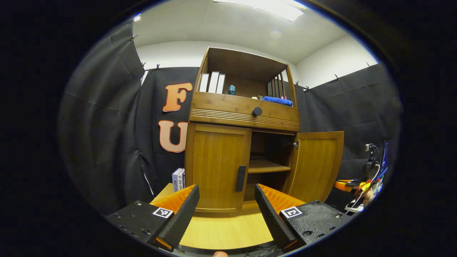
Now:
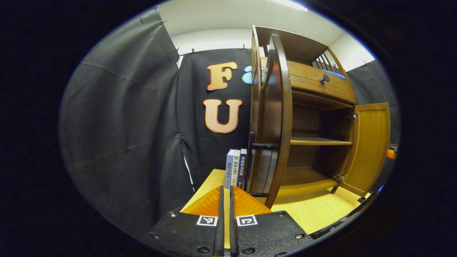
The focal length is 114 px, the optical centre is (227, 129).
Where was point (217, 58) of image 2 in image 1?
[177, 77]
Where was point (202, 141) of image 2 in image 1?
[158, 158]
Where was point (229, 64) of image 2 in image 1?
[185, 85]
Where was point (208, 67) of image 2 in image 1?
[166, 87]
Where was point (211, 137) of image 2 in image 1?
[165, 155]
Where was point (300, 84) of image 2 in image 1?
[225, 120]
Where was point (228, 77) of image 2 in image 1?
[182, 100]
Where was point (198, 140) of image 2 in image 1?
[155, 156]
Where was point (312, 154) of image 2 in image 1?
[256, 173]
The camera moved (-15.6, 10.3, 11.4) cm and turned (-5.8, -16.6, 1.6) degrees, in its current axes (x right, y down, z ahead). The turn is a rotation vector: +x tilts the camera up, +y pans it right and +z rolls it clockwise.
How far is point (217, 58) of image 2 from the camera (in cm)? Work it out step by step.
In image 1: (177, 77)
Lens distortion: too large to triangulate
Depth by eye ~ 99.1 cm
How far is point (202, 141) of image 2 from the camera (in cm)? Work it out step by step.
In image 1: (158, 158)
Lens distortion: too large to triangulate
Depth by eye ~ 104.5 cm
